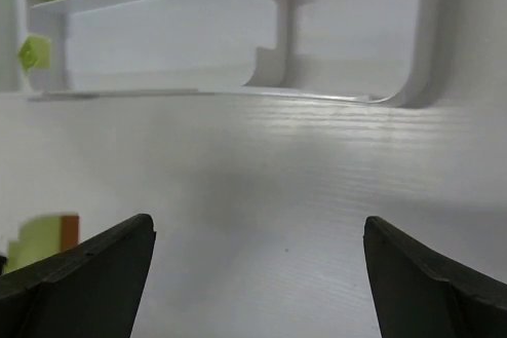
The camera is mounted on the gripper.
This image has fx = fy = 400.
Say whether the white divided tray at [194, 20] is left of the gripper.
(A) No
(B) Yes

(B) Yes

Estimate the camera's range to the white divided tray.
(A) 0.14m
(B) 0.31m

(B) 0.31m

